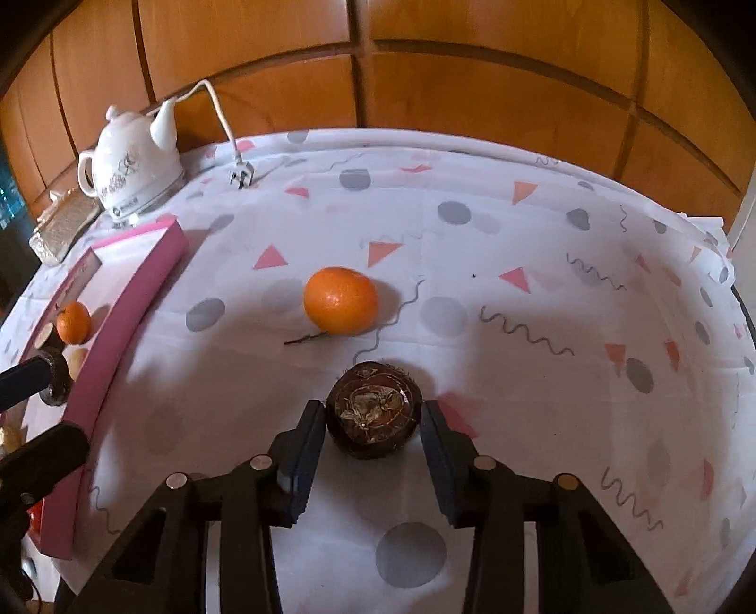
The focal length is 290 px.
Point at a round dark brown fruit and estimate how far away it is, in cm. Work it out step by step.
Pixel: (373, 404)
Endpoints: (348, 453), (396, 368)
Apparent size = sqrt((396 - 348)^2 + (453 - 368)^2) = 98 px
True size ≈ 4.3 cm
Depth = focal length * true size / apparent size = 290 * 4.3 / 98 = 12.7 cm
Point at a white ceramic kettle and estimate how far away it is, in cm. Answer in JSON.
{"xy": [145, 182], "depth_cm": 27.6}
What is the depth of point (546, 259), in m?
0.205
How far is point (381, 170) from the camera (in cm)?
24.6
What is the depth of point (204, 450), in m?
0.121
